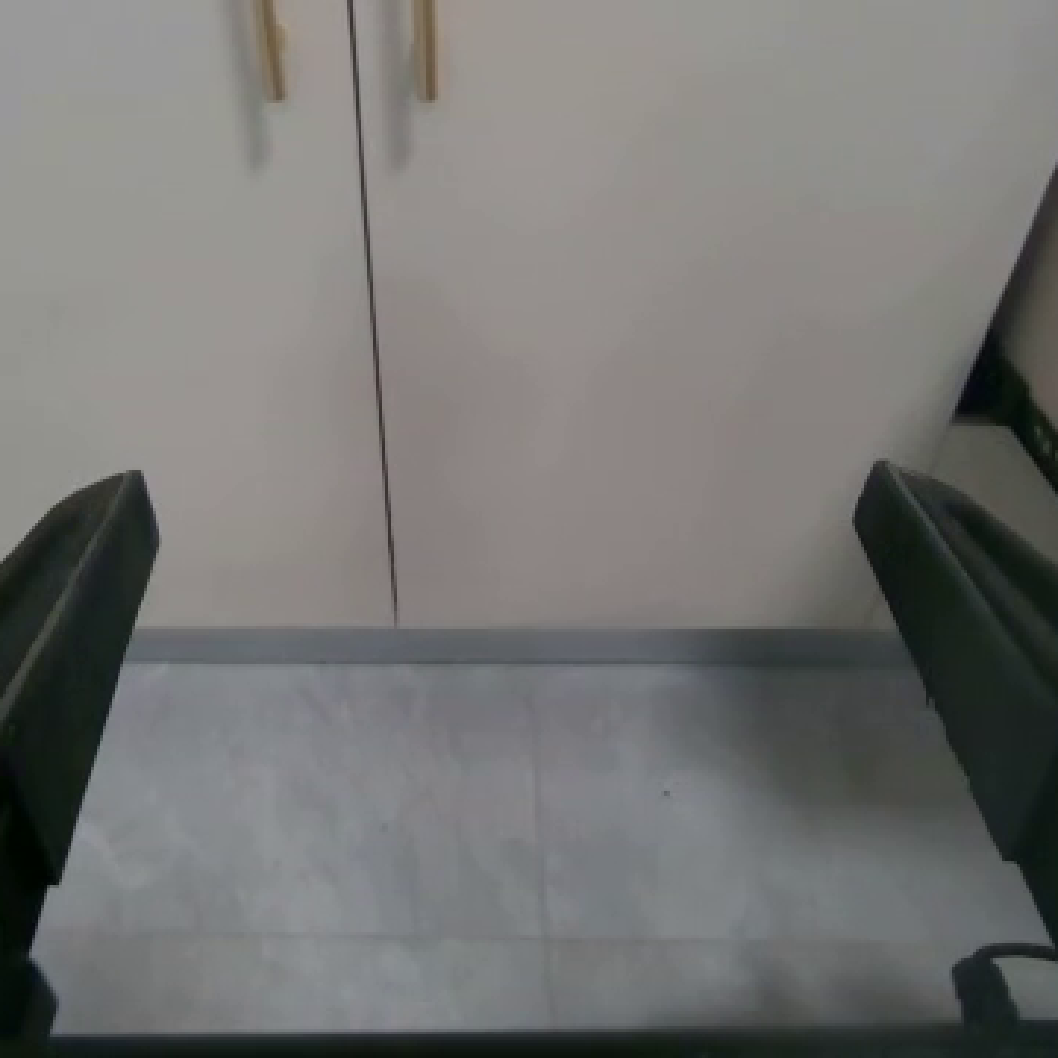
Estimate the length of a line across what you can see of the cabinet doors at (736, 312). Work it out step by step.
Physical span ≈ 40.7 cm
Endpoints: (377, 312), (991, 312)
Span in the image = 991 - 377 = 614 px
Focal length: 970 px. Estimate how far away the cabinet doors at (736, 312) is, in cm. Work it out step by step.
Depth = focal length · physical span / span in the image = 970 · 40.7 / 614 = 64.3 cm
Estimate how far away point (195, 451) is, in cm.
71.2
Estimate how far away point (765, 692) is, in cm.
92.7
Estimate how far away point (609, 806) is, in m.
0.853
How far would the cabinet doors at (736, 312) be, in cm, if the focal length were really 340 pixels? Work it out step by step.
Depth = focal length · physical span / span in the image = 340 · 40.7 / 614 = 22.5 cm
